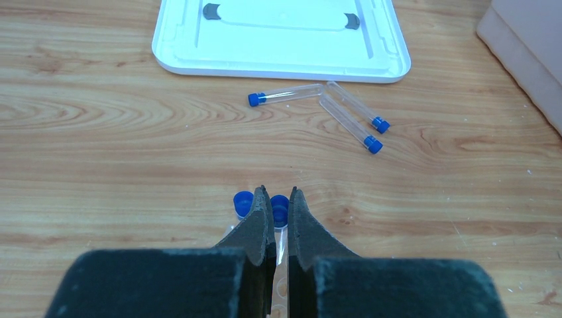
Query: Next, the distance between the spot at (110, 14) and the spot at (86, 63). I need it in metres. Leave out the unit.
Result: 0.079
Query: Next, the distance between the spot at (342, 69) and the spot at (92, 83). I need it in metres. Leave out the unit.
Result: 0.270
Query: Next, the distance between the spot at (492, 182) and the spot at (61, 21). I need it in metres. Leave out the unit.
Result: 0.510
Query: please estimate depth for the spot at (42, 297)
I need it in metres. Leave out the unit.
Result: 0.209
Query: i need the depth for the spot at (492, 182)
I need it in metres. Leave out the unit.
Result: 0.299
Query: distance camera the spot at (92, 83)
I need it in metres. Leave out the unit.
Result: 0.295
